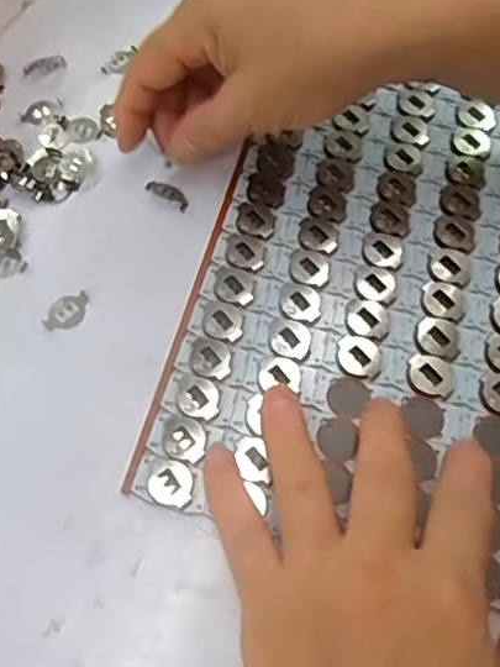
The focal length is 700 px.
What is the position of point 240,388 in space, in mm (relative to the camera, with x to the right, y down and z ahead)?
(-4, 23, 299)

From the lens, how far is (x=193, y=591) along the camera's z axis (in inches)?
10.58

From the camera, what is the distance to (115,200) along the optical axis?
339 millimetres

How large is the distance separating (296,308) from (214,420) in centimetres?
6.2

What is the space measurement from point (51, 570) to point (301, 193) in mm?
201

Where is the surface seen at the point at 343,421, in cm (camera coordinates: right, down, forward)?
(3.8, 3.6, 29.4)

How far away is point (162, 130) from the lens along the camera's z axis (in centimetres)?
32.7

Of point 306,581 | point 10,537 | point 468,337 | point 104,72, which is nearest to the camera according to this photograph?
point 306,581

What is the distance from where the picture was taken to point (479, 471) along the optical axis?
0.879ft

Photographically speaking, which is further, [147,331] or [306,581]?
[147,331]

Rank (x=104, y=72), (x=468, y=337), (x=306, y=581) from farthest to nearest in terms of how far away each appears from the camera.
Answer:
(x=104, y=72) > (x=468, y=337) > (x=306, y=581)

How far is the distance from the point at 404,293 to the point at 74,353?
15.0 centimetres

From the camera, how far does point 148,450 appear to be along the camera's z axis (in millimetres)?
288

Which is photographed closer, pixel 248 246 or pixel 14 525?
pixel 14 525

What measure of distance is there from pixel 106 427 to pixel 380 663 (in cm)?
14.3

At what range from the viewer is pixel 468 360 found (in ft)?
1.00

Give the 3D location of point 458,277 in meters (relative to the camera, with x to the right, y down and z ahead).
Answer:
(0.093, -0.025, 0.318)

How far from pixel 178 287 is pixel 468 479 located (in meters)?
0.15

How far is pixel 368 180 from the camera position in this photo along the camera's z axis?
0.34 meters

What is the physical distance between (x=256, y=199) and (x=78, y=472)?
14.9cm

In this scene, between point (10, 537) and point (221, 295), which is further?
point (221, 295)

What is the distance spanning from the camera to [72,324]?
31.4 centimetres

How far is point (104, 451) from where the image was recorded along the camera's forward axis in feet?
0.96
